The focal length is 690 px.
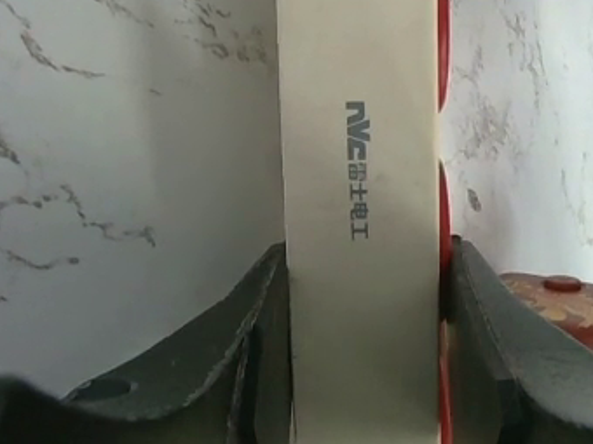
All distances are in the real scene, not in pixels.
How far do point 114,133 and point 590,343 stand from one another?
14.5 cm

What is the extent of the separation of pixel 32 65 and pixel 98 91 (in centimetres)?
1.3

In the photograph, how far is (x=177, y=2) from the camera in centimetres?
13.5

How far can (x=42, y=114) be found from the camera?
118 millimetres

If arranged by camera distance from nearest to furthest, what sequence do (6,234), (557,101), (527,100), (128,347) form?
(6,234) < (128,347) < (527,100) < (557,101)

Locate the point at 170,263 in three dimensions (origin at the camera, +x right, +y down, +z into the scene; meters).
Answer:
(-0.025, 0.008, 0.142)

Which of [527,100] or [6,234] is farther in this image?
[527,100]

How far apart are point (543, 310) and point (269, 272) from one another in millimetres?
121

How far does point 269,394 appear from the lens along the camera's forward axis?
0.105 meters

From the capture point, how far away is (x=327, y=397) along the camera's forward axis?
0.447 feet

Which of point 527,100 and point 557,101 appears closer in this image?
point 527,100

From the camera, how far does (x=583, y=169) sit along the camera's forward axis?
0.330 metres

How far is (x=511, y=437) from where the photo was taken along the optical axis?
0.072 m

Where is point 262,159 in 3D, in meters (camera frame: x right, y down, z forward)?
(-0.007, -0.014, 0.158)

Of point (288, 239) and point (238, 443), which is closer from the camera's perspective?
point (238, 443)

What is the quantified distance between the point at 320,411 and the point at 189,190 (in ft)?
0.169

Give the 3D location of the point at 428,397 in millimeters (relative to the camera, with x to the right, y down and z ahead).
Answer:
(26, 34, 134)

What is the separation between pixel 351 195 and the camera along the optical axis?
12.7 centimetres

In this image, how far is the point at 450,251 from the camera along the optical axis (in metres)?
0.135

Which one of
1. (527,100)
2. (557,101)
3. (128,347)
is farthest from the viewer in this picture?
(557,101)

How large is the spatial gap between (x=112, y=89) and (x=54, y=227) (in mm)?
27

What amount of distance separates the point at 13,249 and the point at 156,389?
0.176 ft

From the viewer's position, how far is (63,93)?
0.120 meters
